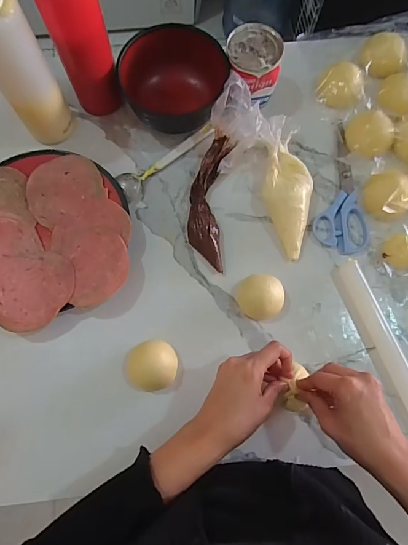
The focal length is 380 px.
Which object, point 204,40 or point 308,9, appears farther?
point 308,9

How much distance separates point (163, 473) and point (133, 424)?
0.115 m

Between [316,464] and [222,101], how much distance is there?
1.453 feet

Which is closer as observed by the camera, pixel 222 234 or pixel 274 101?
pixel 222 234

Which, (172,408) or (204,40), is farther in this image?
(204,40)

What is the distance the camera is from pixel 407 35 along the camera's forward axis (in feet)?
1.789

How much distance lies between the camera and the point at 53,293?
454 mm

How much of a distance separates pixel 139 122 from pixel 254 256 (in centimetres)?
25.2

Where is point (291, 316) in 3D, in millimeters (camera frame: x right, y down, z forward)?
(111, 56, 477)

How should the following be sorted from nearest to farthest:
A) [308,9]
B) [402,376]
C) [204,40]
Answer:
1. [402,376]
2. [204,40]
3. [308,9]

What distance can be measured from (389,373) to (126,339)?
32.3 cm

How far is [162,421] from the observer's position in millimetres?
441

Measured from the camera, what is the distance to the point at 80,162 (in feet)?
1.611

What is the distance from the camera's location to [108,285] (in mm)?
447

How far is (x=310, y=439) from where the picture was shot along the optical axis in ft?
1.427

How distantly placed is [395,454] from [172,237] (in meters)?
0.338

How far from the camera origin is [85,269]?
18.38 inches

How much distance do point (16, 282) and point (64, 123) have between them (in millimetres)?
224

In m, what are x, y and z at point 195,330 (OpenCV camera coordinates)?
(-0.010, 0.072, 0.468)

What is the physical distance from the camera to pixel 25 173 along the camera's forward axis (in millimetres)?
492

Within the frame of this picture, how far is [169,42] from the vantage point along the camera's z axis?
0.493 m

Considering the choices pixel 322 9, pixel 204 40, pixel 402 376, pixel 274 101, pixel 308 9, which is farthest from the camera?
pixel 308 9

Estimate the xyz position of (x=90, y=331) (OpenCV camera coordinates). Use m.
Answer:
(-0.142, 0.074, 0.468)
